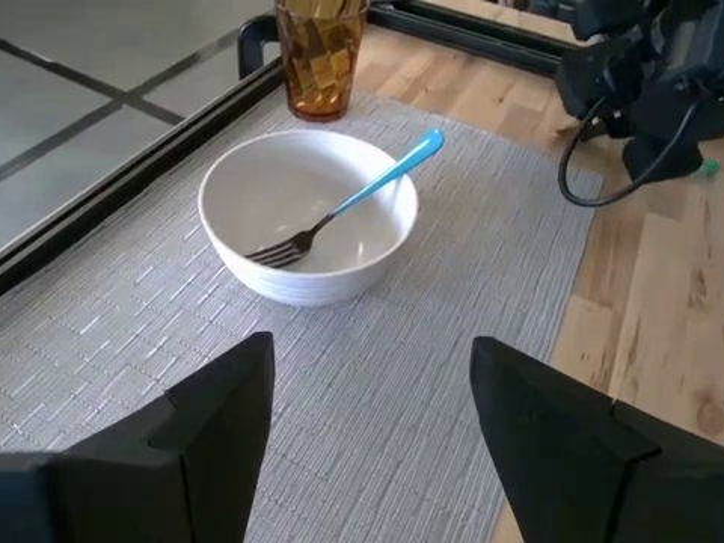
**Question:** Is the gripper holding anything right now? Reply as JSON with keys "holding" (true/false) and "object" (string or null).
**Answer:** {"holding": false, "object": null}

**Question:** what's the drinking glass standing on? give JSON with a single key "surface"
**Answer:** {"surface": "woven placemat"}

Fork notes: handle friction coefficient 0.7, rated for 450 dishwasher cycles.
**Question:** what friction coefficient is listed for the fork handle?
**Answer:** 0.7 for the handle

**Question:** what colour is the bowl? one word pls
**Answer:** White

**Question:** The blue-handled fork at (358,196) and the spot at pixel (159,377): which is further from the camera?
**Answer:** The blue-handled fork at (358,196)

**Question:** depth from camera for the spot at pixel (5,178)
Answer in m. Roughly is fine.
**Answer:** ~1.95 meters

